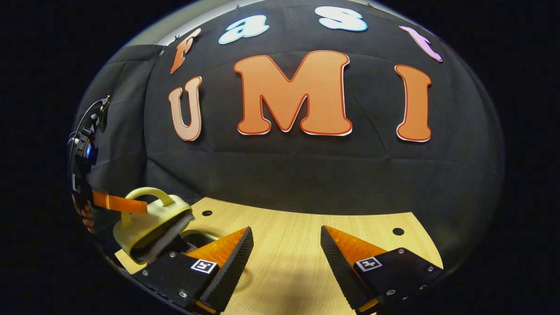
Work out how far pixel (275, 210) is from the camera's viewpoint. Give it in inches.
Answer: About 24.0 inches.
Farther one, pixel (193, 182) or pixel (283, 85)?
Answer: Pixel (193, 182) lies farther out.
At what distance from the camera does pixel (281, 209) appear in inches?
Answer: 23.4 inches, roughly.
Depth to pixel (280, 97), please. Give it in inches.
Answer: The depth is 15.9 inches.
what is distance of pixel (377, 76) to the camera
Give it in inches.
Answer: 11.8 inches from the camera.
